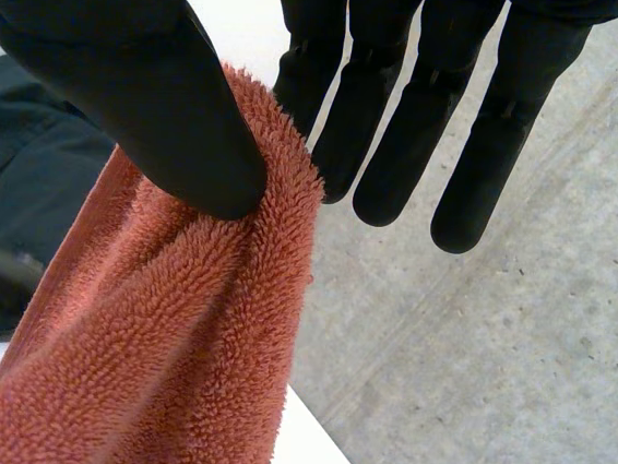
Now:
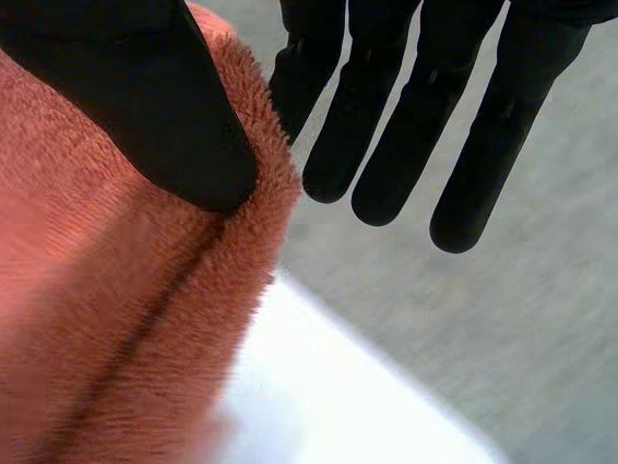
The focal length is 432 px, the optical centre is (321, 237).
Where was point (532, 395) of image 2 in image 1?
out of view
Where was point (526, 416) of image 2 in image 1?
out of view
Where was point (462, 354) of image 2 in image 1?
out of view
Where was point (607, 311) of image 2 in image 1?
out of view
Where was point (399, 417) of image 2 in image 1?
out of view
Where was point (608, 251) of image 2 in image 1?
out of view
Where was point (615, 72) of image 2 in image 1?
out of view
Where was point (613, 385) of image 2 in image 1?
out of view
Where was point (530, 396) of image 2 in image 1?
out of view
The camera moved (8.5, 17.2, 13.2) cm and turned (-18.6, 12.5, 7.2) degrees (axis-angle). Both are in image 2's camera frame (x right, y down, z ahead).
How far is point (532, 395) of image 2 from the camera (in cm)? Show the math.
In image 1: out of view, so can't triangulate
Estimated depth ≈ 58.7 cm
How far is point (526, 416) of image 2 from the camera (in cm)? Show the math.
In image 1: out of view, so can't triangulate
Estimated depth ≈ 59.4 cm
